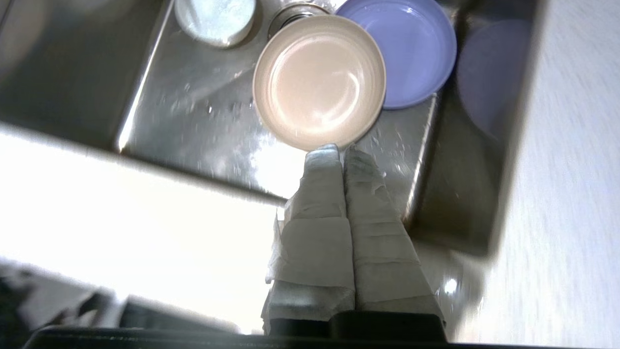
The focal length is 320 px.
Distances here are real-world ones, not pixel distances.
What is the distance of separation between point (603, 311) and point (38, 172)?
47.6 centimetres

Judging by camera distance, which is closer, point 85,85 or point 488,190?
point 488,190

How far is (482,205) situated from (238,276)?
225 mm

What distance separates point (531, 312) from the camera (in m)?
0.25

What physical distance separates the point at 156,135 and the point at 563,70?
1.636 ft

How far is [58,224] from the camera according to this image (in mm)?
261

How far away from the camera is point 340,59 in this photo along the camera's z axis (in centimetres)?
45.8

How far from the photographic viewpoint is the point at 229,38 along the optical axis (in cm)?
47.6

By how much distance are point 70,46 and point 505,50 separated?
0.48 m

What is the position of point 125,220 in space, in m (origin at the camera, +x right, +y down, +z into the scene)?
(-0.152, 0.038, 0.261)

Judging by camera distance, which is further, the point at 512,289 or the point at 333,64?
the point at 333,64

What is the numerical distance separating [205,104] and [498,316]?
1.470 feet

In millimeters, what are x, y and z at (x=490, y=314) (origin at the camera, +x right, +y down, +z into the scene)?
(144, 111, 252)

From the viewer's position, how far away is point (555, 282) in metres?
0.26

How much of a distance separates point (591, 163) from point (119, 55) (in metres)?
0.56

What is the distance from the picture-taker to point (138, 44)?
1.571 ft

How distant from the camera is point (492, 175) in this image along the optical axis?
287 mm

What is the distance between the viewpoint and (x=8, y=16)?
31.0 centimetres

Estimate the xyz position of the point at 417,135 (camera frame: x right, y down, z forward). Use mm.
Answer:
(159, -58, 474)

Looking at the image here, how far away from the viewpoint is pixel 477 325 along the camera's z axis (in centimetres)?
25.1
